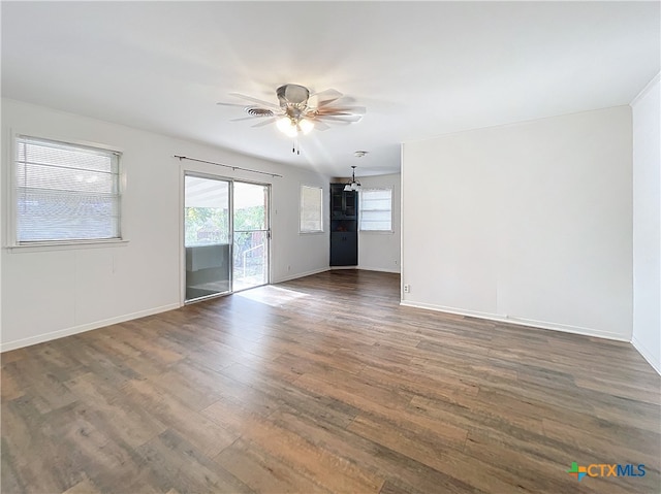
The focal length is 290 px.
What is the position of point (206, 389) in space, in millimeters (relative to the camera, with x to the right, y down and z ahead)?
(-969, 1109, 2238)

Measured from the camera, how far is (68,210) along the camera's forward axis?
3.33 m

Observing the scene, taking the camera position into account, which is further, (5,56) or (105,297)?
(105,297)

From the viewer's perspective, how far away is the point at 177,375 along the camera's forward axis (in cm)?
243

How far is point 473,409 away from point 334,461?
1064mm

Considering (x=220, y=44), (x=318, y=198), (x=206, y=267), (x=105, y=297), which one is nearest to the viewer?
(x=220, y=44)

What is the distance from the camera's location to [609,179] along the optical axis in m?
3.15

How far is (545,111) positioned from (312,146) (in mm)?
3141

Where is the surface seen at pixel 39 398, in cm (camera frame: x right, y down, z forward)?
(-212, 111, 210)

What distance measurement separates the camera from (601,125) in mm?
3170

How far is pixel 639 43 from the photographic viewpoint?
2010 mm

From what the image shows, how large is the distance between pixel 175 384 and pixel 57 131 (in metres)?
3.12

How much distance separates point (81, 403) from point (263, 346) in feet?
4.79

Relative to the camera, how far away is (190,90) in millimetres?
2699

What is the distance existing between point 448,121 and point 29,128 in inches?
184

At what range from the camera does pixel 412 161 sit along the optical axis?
4379 mm

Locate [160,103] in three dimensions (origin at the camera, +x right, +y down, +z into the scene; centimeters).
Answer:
(-178, -151, 302)

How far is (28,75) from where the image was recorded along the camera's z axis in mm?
2451

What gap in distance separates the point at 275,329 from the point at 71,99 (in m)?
3.24

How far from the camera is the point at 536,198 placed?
3525 mm

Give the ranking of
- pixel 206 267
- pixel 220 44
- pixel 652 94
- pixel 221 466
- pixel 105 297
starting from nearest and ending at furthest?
pixel 221 466 → pixel 220 44 → pixel 652 94 → pixel 105 297 → pixel 206 267

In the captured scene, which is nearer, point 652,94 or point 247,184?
point 652,94

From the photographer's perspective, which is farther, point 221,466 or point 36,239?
point 36,239
